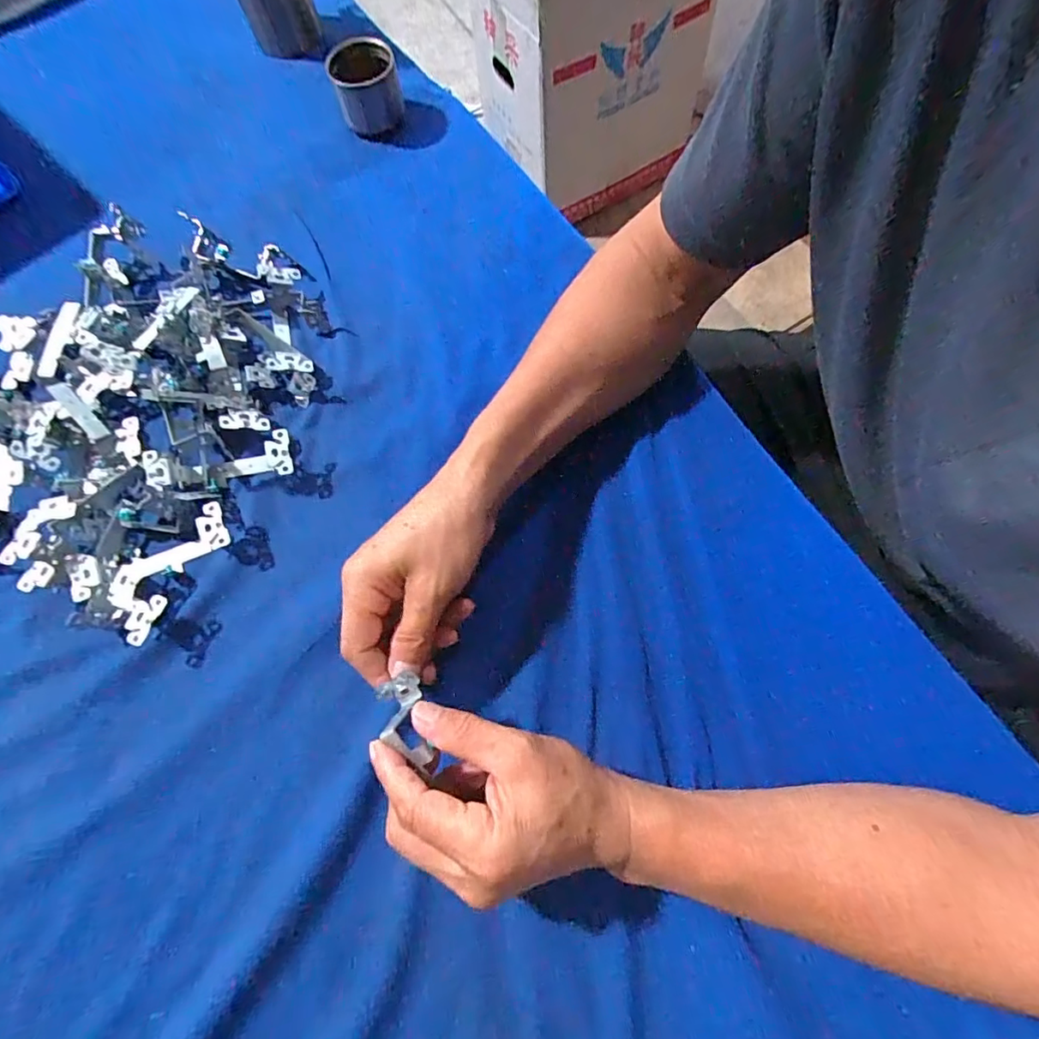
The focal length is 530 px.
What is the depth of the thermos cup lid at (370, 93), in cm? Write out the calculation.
Endpoints: (350, 38), (387, 135)
Actual size ≈ 10.1 cm
Size in the image = √((387 - 350)² + (135 - 38)²) = 104 px
Distance = focal length × actual size / size in the image = 530 × 10.1 / 104 = 51.5 cm
